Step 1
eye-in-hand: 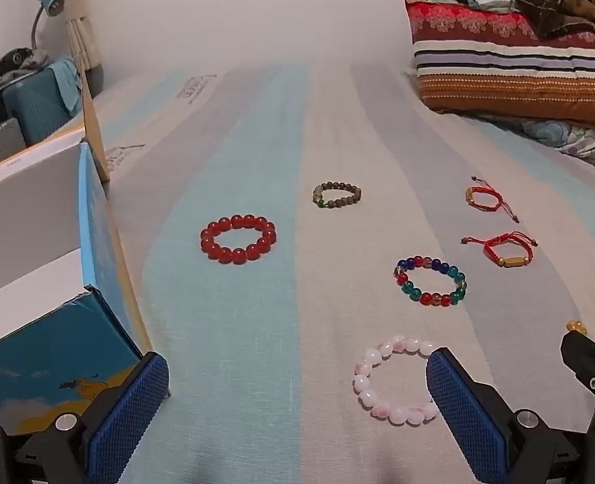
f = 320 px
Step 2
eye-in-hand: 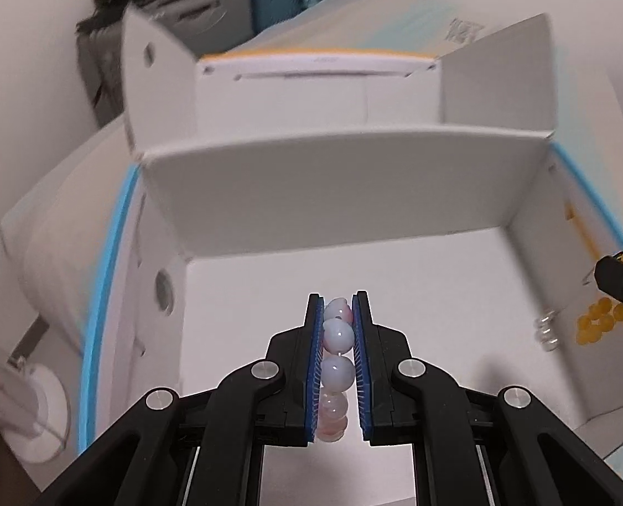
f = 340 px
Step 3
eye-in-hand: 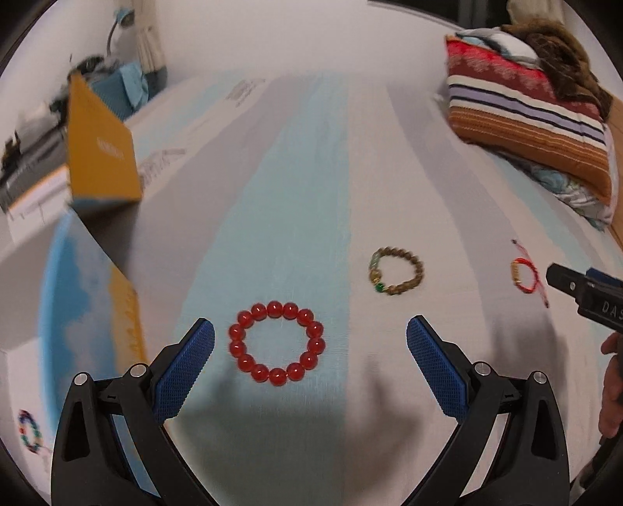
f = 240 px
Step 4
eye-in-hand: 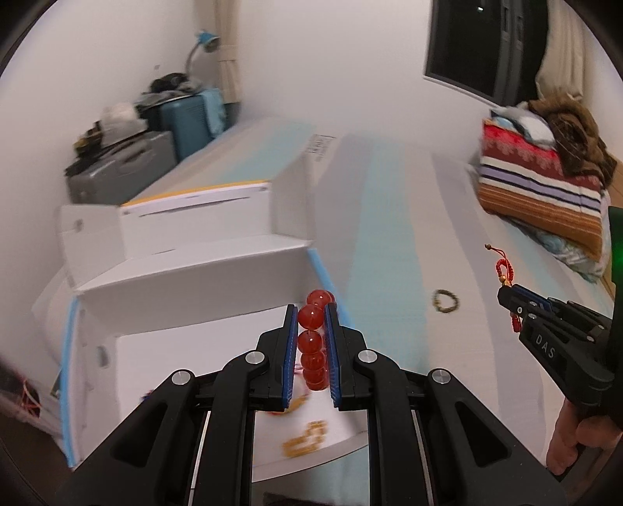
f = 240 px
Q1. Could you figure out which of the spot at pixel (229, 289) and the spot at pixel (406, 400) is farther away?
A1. spot at pixel (229, 289)

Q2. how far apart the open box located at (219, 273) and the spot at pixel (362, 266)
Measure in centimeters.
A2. 27.8

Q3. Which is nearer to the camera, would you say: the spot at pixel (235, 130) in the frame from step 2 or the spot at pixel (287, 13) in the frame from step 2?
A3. spot at pixel (235, 130) in the frame from step 2

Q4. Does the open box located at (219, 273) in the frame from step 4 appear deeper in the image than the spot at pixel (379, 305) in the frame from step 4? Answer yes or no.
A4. No

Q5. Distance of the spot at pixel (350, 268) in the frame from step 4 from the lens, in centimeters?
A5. 45.1

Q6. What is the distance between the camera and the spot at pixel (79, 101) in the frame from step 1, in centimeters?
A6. 98.3

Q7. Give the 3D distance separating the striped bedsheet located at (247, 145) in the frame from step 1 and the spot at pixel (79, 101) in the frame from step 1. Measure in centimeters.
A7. 100.1

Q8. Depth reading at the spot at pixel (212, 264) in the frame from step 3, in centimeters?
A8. 22.5

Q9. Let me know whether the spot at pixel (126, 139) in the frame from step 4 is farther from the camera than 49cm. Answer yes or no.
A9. Yes

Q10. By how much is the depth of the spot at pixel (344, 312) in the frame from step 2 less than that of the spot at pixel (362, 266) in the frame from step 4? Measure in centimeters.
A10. 33.8

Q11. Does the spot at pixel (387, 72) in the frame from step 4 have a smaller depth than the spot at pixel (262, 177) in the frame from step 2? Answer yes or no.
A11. No

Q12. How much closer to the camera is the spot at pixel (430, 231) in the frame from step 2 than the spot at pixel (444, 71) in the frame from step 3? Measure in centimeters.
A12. 38.7

